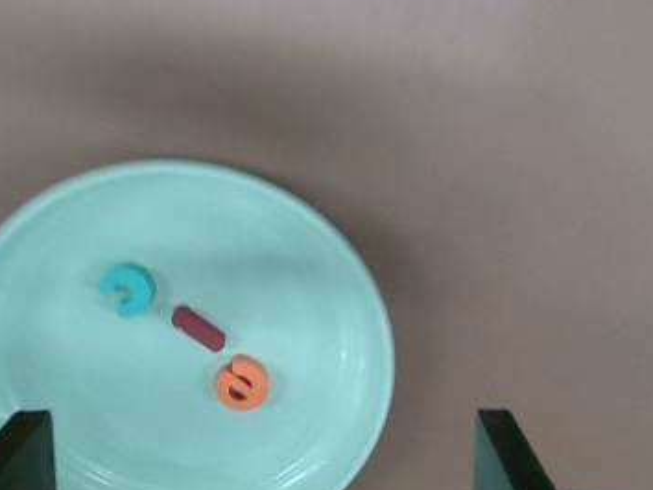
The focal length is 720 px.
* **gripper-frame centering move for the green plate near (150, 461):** left by 0.071m and down by 0.108m
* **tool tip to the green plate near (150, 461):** 0.225m
